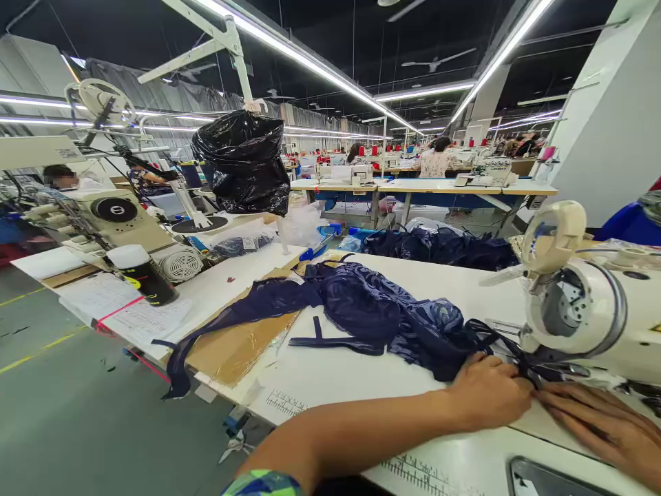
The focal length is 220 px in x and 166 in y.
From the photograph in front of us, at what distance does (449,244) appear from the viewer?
2.515ft

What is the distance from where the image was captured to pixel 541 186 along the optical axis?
1.770 meters

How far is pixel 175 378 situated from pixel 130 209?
0.476m

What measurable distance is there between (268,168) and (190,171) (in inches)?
18.30

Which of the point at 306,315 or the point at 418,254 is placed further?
the point at 418,254

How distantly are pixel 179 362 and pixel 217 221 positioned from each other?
368 mm

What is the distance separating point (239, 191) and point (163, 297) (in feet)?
1.300

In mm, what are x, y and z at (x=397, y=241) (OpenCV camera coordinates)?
(242, -30, 824)

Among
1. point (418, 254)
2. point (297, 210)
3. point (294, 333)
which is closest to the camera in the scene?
point (294, 333)

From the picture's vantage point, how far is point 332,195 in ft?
7.638

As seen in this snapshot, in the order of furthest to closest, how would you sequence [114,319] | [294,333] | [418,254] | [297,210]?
[297,210] > [418,254] > [114,319] > [294,333]

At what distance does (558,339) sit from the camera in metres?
0.230

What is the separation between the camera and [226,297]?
0.516 m

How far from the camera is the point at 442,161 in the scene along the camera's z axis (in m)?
2.899

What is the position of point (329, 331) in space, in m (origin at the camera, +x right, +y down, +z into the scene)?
(-0.003, 0.212, 0.421)

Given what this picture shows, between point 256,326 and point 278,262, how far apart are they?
310mm

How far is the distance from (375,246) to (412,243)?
14.1 cm

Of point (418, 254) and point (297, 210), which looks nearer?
point (418, 254)

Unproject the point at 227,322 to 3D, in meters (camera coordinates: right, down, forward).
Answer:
(-0.213, 0.203, 0.435)

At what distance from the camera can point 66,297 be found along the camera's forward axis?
55.9 centimetres

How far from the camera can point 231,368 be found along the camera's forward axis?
0.351 m

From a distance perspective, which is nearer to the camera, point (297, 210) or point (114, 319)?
point (114, 319)

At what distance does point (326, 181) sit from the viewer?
2.281 m
